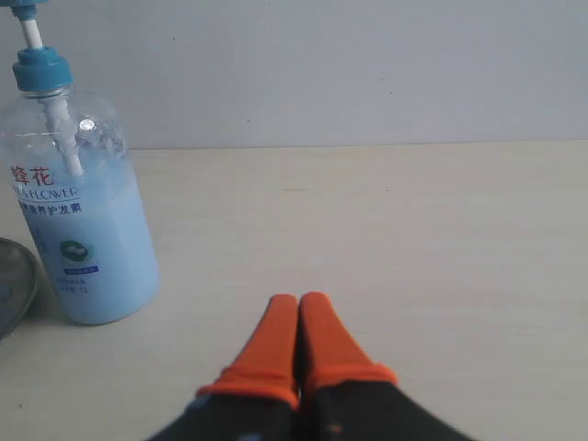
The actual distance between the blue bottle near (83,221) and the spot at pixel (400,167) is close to 42cm.
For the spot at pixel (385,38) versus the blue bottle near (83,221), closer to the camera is the blue bottle near (83,221).
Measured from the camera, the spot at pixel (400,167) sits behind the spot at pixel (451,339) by 27cm.
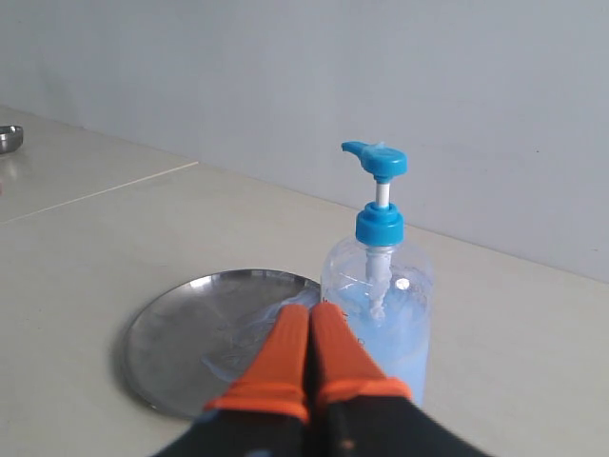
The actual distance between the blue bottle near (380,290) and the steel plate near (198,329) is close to 30cm.
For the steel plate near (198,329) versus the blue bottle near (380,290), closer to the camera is the blue bottle.
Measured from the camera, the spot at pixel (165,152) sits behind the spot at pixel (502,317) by 62cm.
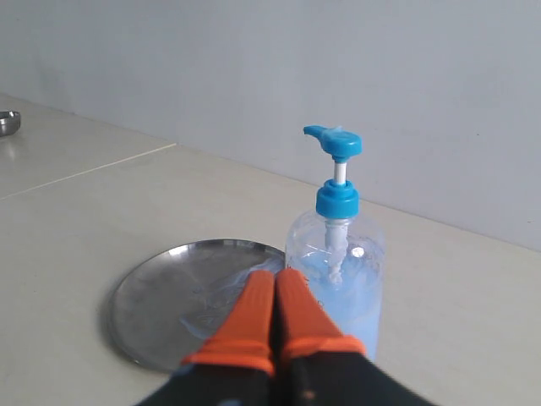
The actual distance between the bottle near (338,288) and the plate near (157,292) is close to 31cm.
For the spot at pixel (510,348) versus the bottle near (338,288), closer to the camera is the bottle near (338,288).
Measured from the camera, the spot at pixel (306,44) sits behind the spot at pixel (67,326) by 25cm.
